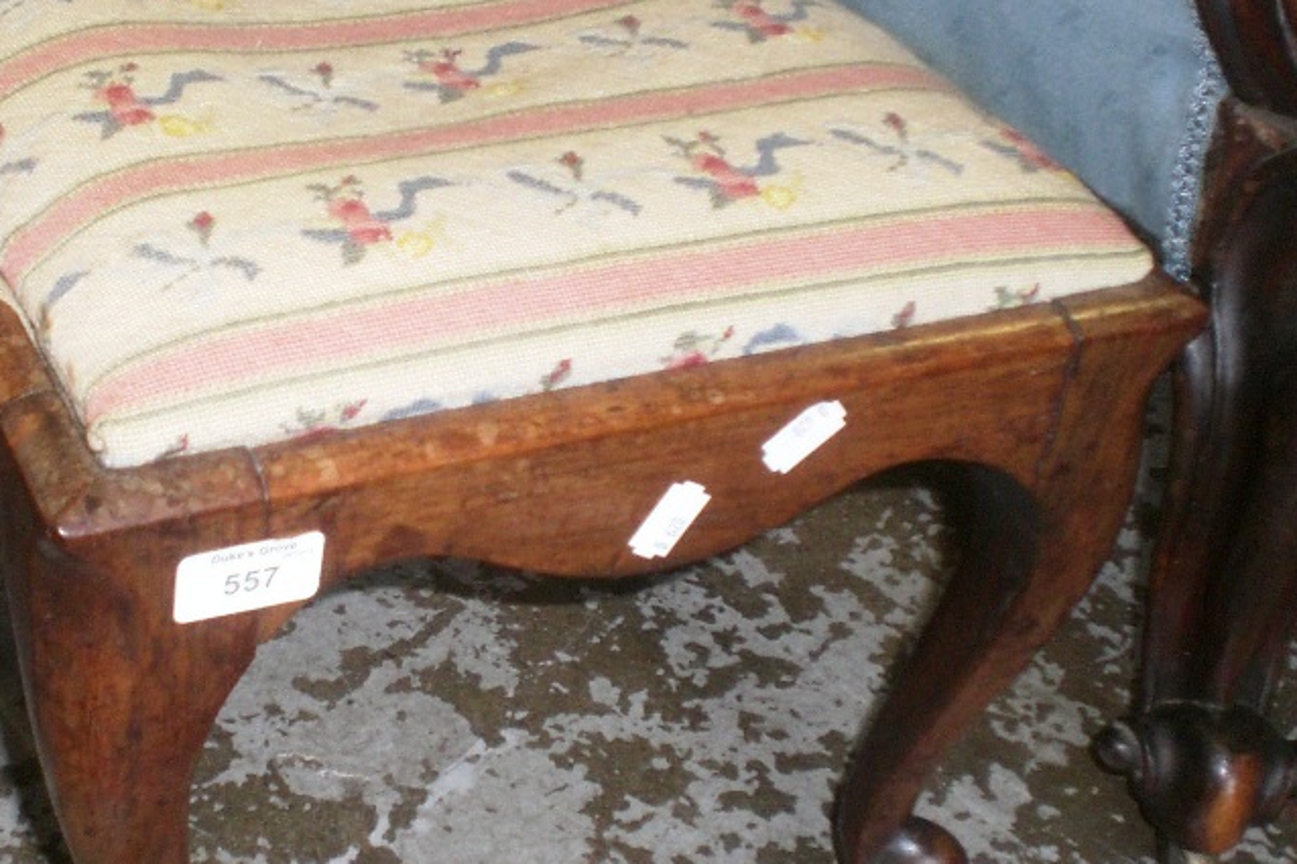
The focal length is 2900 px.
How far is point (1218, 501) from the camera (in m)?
1.206
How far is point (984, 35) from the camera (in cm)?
120.5
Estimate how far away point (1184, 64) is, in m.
1.115
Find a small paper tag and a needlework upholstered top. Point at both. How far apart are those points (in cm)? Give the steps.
Small paper tag: pixel (249, 578), depth ≈ 93.1 cm
Needlework upholstered top: pixel (434, 139), depth ≈ 102.1 cm
Difference in the image plane ≈ 16.3 cm
Depth difference = 102.1 − 93.1 = 9.0 cm
Distance = √(difference in the image plane² + depth difference²) = √(16.3² + 9.0²) = 18.6 cm
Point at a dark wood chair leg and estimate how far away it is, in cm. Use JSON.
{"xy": [125, 810], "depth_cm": 98.3}
